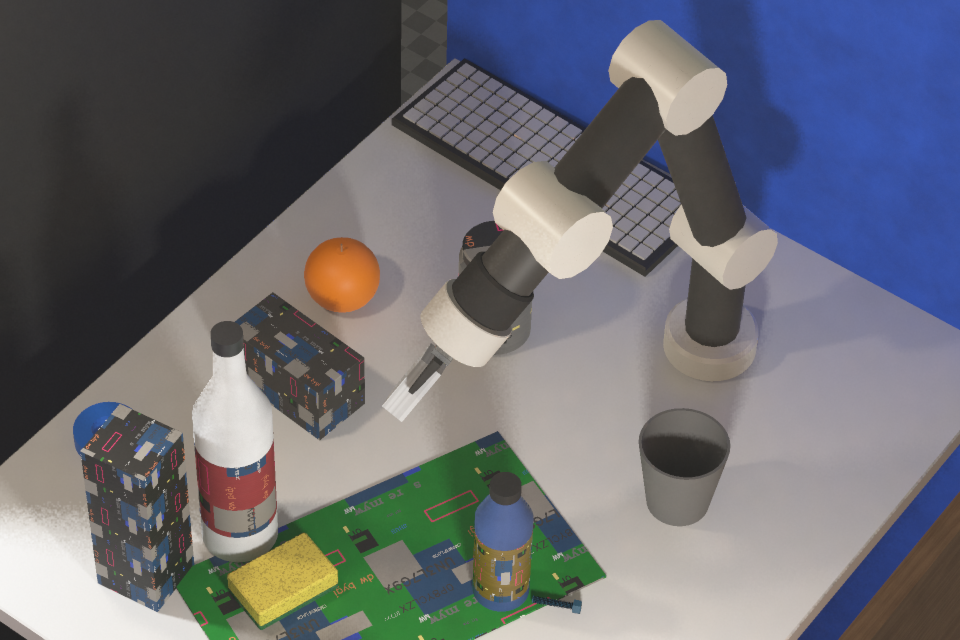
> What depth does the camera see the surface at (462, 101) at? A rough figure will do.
3.3 meters
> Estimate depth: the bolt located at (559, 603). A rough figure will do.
2.8 meters
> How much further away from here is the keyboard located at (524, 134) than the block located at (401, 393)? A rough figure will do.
0.5 meters
